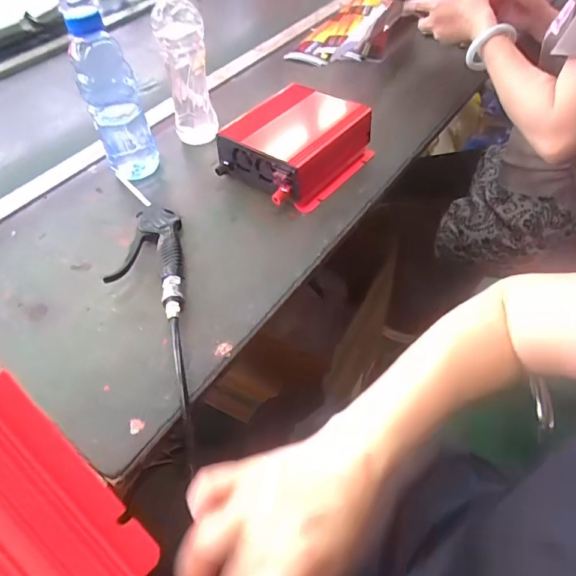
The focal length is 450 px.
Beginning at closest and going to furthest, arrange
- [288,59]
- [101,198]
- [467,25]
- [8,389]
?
1. [8,389]
2. [101,198]
3. [467,25]
4. [288,59]

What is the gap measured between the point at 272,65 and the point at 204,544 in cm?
79.8

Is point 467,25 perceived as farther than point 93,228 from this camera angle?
Yes

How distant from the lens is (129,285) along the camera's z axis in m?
0.51

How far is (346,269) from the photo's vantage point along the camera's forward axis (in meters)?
1.12

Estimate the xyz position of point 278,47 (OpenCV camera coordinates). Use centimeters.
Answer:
(-1.8, -47.2, 87.0)

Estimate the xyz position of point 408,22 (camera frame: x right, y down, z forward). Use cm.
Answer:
(23.2, -50.9, 85.1)

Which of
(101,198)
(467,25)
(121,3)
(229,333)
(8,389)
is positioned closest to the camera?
(8,389)

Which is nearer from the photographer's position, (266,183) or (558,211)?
(266,183)

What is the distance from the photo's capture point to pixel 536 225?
71.9cm

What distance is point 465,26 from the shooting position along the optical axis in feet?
2.24

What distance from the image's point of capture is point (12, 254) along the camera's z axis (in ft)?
1.79

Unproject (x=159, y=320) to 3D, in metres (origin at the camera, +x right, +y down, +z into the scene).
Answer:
(-0.136, 0.035, 0.472)

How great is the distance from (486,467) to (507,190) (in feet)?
1.60

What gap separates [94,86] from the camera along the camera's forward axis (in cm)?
54.9

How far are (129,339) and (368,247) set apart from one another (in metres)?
0.73

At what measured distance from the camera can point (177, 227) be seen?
55.5 cm

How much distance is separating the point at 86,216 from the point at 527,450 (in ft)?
3.40

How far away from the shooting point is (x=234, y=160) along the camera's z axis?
0.60 metres

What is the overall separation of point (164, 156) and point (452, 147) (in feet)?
3.48

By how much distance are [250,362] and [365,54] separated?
2.053 ft

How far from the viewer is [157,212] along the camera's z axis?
1.862 ft

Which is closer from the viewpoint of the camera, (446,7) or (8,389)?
(8,389)
